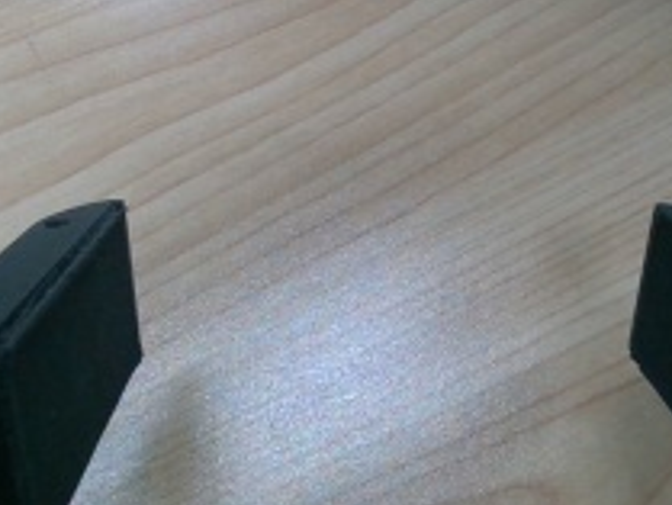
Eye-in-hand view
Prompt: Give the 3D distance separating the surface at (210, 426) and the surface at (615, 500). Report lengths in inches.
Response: 2.6 in

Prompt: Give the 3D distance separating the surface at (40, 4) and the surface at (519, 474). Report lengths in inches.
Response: 5.8 in

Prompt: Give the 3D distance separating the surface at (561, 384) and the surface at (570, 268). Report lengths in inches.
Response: 0.9 in

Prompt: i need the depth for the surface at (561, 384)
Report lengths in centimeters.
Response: 11.9 cm

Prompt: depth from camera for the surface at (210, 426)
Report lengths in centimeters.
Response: 11.6 cm

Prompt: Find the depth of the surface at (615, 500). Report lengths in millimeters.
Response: 109 mm

